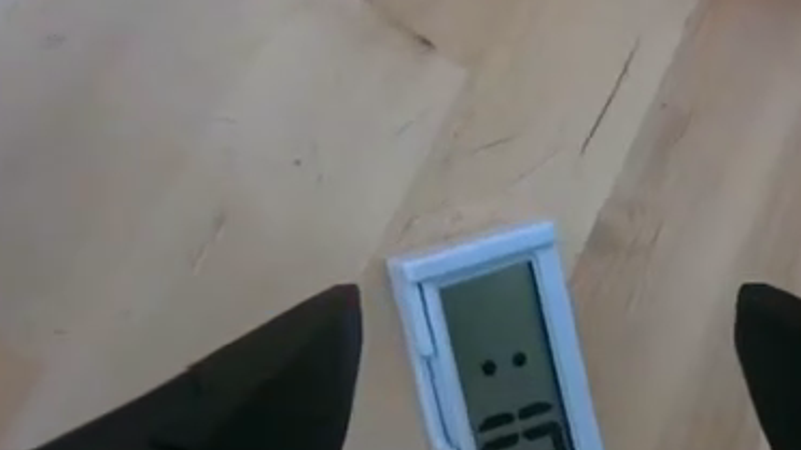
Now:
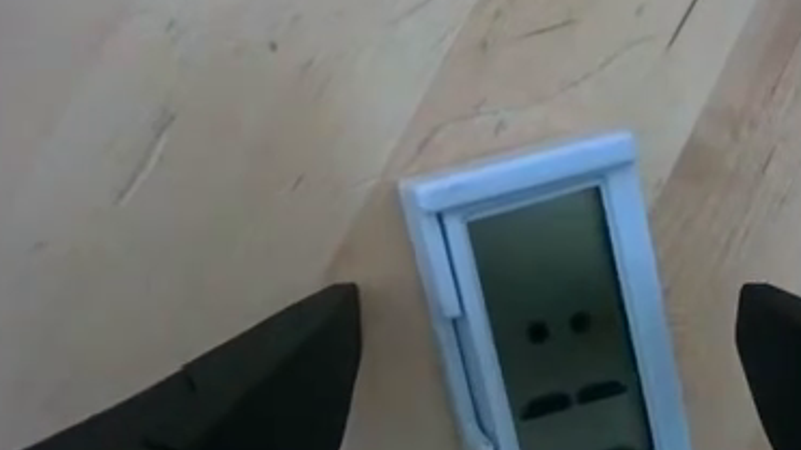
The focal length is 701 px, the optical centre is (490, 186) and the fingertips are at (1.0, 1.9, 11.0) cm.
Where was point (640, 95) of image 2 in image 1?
[561, 190]
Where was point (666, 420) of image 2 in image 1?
[583, 431]
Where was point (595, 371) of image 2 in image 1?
[530, 395]
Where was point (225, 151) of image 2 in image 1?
[264, 238]
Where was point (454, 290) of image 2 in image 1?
[429, 337]
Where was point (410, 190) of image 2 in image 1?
[396, 266]
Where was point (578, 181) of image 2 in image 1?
[516, 257]
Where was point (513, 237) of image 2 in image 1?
[471, 299]
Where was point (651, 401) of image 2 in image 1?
[571, 417]
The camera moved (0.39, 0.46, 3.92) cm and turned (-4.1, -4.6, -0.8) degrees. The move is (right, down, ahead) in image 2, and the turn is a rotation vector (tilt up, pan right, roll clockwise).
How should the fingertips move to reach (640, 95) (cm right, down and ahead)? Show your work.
Match in image 1: (561, 190)
Lens distortion: small
Corrected for the turn = (561, 190) rotated by (4.1, 4.6, 0.8) degrees = (619, 141)
Disparity in y = 141 − 95 = 46 px
Pixels from centre = 141 − 186 = -45 px
Depth = (focal length × move down − pixels from centre × move ahead) ÷ disparity = (701 × 0.46 − (-45) × 3.92) ÷ 46 = (322.46 − (-176.4)) ÷ 46 = 498.86 ÷ 46 = 10.8 cm
Right of the camera = (x − centre x) × depth ÷ focal length = (640 − 490) × 10.8 ÷ 701 = 2.3 cm
Down from the camera = (y − centre y) × depth ÷ focal length = (95 − 186) × 10.8 ÷ 701 = -1.4 cm
From the fingertips = (right, down, depth) − fingertips = (2.3, -1.4, 10.8) − (1.0, 1.9, 11.0) = (1.3, -3.3, -0.2) cm
Would closing now pinch that exact spot? no
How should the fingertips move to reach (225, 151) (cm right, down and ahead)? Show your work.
Match in image 1: (264, 238)
Lens distortion: small
Corrected for the turn = (264, 238) rotated by (4.1, 4.6, 0.8) degrees = (325, 184)
Disparity in x = 325 − 225 = 100 px
Pixels from centre = 325 − 490 = -165 px
Depth = (focal length × move right − pixels from centre × move ahead) ÷ disparity = (701 × 0.39 − (-165) × 3.92) ÷ 100 = (273.39 − (-646.8)) ÷ 100 = 920.19 ÷ 100 = 9.2 cm
Right of the camera = (x − centre x) × depth ÷ focal length = (225 − 490) × 9.2 ÷ 701 = -3.5 cm
Down from the camera = (y − centre y) × depth ÷ focal length = (151 − 186) × 9.2 ÷ 701 = -0.5 cm
From the fingertips = (right, down, depth) − fingertips = (-3.5, -0.5, 9.2) − (1.0, 1.9, 11.0) = (-4.5, -2.4, -1.8) cm
Would closing now pinch that exact spot? no
